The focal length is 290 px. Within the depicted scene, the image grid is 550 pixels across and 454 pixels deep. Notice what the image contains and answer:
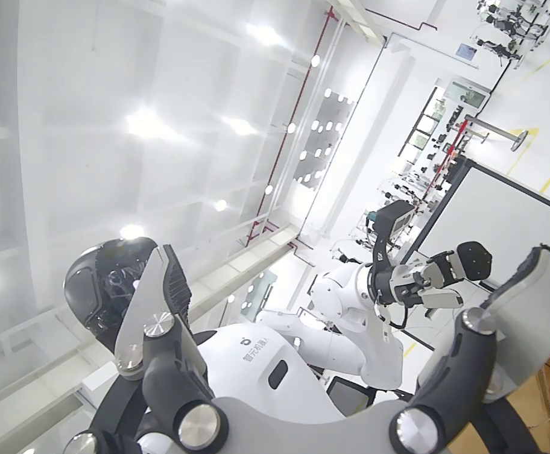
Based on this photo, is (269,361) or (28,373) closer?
(269,361)

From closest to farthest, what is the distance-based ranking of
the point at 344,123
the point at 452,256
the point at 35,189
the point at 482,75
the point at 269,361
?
the point at 452,256, the point at 269,361, the point at 35,189, the point at 482,75, the point at 344,123

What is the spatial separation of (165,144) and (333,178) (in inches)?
138.62

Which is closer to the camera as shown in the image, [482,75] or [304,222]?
[482,75]

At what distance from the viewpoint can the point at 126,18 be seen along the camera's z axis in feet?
8.559

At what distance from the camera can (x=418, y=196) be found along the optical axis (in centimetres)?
514.1

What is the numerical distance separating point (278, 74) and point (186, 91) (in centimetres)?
157.6

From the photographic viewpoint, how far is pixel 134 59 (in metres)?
2.844

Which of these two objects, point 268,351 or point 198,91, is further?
point 198,91

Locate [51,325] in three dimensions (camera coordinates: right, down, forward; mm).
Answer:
(-2494, 1104, 3714)

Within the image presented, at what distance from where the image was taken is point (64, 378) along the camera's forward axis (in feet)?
11.668

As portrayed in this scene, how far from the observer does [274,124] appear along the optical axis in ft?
15.776

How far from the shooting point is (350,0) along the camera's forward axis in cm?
374.8

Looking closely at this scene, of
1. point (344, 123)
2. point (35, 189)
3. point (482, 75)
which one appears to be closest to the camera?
point (35, 189)

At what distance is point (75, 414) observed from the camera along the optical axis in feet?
12.945

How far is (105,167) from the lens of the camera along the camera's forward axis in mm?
3237

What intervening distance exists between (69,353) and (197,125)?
3119 mm

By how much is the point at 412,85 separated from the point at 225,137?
3398 millimetres

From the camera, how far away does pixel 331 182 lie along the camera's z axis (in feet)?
19.894

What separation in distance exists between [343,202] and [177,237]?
336.1 cm

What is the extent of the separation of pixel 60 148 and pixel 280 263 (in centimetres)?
452.7

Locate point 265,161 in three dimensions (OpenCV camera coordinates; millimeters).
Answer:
(-119, -1169, 5152)

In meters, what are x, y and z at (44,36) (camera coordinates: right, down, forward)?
(-1.801, -1.461, 2.307)
